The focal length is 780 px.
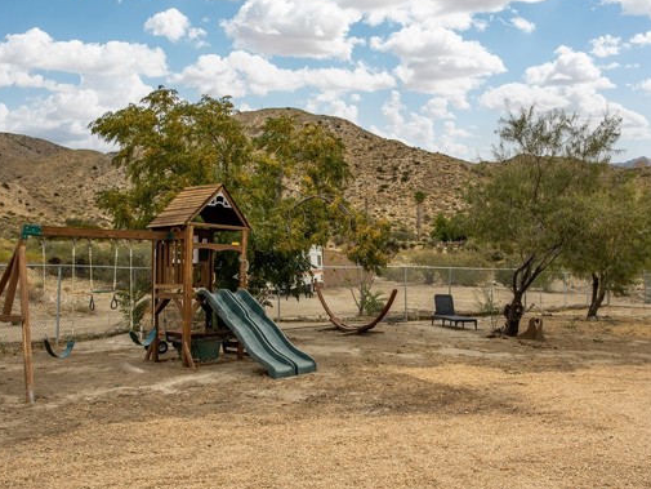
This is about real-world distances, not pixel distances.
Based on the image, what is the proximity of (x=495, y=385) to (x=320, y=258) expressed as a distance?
22.5 meters

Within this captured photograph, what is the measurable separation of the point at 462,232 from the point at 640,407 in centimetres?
1211

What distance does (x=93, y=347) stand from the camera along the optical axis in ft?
57.9

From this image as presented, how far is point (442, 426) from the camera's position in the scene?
970 centimetres

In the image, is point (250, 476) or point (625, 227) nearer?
point (250, 476)

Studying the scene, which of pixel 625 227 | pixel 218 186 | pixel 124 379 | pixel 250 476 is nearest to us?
pixel 250 476

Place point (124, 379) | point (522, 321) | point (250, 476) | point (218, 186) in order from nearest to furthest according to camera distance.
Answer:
point (250, 476) → point (124, 379) → point (218, 186) → point (522, 321)

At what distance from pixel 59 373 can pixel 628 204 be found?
53.6 ft

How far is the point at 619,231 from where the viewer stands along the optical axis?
19.6 meters

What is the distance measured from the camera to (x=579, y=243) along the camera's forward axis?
20107 mm

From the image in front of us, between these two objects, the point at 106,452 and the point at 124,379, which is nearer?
the point at 106,452

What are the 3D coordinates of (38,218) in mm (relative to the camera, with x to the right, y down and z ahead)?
(-24803, -2227, 66363)

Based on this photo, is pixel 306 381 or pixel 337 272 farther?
pixel 337 272

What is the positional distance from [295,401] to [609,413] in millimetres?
4326

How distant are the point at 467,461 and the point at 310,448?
1.69 metres

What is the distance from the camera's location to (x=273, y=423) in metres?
9.86

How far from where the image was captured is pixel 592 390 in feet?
41.2

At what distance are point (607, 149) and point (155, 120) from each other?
1251cm

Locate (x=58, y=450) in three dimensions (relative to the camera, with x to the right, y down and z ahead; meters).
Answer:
(-2.89, 2.24, 8.35)

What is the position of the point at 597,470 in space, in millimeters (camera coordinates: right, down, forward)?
(2658, 2208, 7744)

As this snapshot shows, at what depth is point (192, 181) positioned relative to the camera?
20067 mm

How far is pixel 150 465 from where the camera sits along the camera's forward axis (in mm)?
7748

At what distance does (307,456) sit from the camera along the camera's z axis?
816 cm
